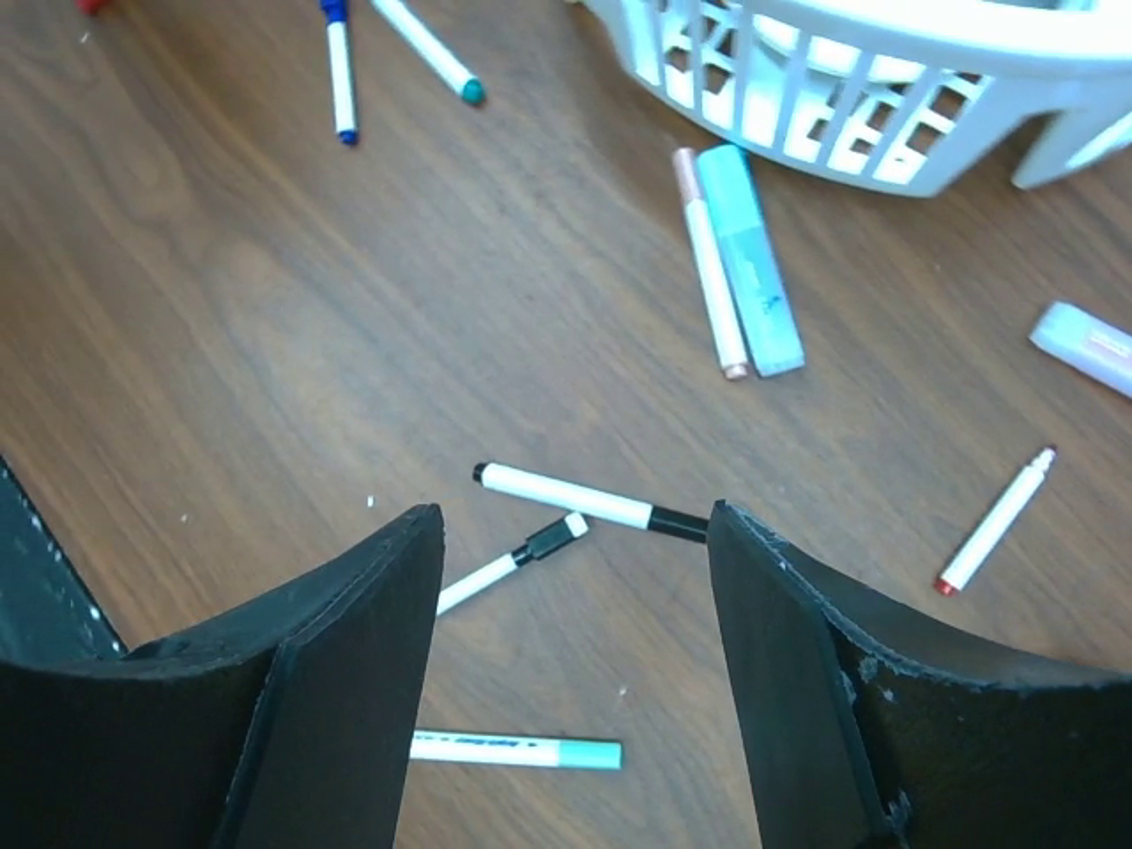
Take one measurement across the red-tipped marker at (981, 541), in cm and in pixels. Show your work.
Physical size ≈ 8.7 cm
Opposite edges: (942, 593), (1054, 447)
Size in the image = √((1054 − 942)² + (593 − 447)²) = 184 px
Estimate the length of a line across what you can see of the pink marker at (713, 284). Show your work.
Physical size ≈ 12.2 cm
Opposite edges: (680, 148), (737, 377)
Size in the image = √((737 − 680)² + (377 − 148)²) = 236 px
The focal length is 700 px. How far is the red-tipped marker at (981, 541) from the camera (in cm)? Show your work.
Depth = focal length × physical size / size in the image = 700 × 8.7 / 184 = 33.1 cm
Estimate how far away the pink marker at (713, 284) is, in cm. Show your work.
Depth = focal length × physical size / size in the image = 700 × 12.2 / 236 = 36.2 cm
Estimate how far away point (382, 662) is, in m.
0.106
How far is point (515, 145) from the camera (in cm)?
38.2
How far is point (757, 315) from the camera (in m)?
0.339
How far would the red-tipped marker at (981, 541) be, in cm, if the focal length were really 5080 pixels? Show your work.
Depth = focal length × physical size / size in the image = 5080 × 8.7 / 184 = 240.2 cm
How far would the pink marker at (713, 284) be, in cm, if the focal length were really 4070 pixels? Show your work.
Depth = focal length × physical size / size in the image = 4070 × 12.2 / 236 = 210.4 cm
